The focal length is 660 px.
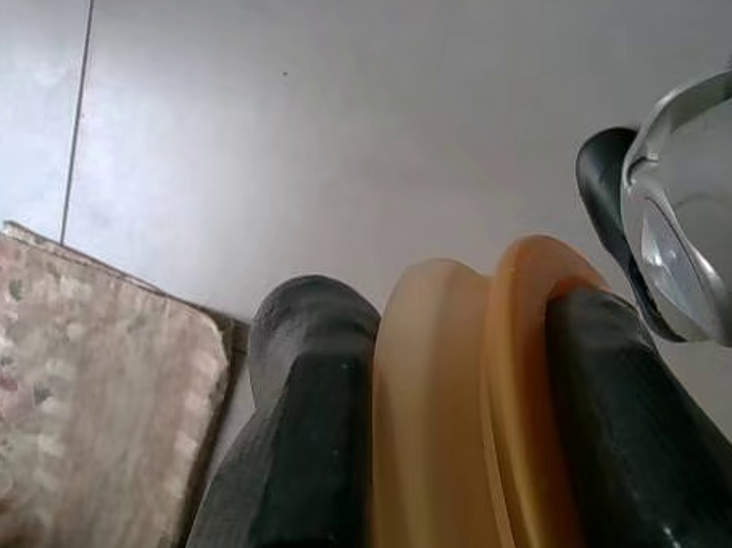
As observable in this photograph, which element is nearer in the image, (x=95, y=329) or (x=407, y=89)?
(x=407, y=89)

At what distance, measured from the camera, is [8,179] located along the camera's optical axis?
726 millimetres

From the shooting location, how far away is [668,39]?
529mm

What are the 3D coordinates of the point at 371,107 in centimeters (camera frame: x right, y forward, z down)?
(0.6, 60.6, -15.4)

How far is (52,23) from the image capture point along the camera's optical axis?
67.2 cm

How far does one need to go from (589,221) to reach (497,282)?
52.7cm

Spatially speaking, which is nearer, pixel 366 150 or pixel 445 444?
pixel 445 444

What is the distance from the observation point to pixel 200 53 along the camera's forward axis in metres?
0.639

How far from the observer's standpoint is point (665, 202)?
24.0cm

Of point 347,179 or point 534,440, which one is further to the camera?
point 347,179

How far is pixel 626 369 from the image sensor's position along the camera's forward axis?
0.063 metres

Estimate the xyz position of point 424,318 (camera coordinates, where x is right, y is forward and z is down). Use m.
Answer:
(0.008, 0.082, 0.006)

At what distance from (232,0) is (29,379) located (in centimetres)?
48.3

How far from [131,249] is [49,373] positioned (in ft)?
0.613

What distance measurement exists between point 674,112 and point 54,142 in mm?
612

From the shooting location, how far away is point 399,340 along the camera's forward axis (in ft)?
0.260

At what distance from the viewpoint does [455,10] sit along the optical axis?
0.568 metres

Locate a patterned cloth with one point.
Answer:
(83,419)
